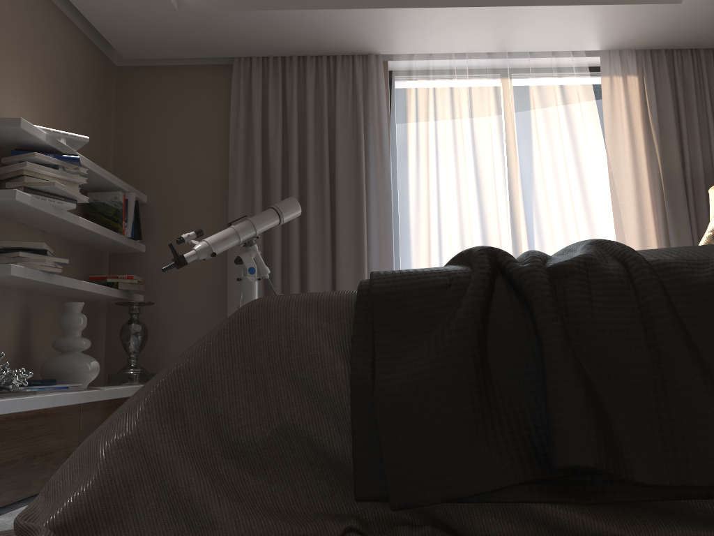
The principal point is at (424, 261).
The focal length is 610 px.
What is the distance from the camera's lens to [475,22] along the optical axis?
3.77 metres

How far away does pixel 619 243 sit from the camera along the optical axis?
0.72 metres

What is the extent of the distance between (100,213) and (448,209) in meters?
2.10

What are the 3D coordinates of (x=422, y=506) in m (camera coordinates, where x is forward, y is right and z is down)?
(0.56, 0.00, 0.22)

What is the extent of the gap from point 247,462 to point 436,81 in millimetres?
3767

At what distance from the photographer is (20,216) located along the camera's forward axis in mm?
2919

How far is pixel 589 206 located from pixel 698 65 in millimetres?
1289

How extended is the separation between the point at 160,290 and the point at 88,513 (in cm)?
360

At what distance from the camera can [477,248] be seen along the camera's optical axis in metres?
0.72

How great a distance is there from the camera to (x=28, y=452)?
2321mm

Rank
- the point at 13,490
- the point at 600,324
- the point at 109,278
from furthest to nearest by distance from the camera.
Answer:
the point at 109,278, the point at 13,490, the point at 600,324

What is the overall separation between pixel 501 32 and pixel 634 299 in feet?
11.8

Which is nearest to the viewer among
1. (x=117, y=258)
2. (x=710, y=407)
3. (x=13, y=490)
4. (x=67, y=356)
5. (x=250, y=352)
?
(x=710, y=407)

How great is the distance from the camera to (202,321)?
3899 mm

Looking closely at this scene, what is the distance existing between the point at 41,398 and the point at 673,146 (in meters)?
3.78

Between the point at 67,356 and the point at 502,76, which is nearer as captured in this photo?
the point at 67,356

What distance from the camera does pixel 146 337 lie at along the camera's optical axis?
363cm

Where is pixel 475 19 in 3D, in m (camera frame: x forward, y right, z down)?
(3.73, 0.31, -1.47)

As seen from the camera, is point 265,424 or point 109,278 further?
point 109,278

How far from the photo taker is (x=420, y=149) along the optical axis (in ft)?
13.2

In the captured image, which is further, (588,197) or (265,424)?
(588,197)

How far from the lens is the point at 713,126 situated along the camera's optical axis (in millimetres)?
4064

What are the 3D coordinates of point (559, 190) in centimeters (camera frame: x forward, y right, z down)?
(404, 89, -47)
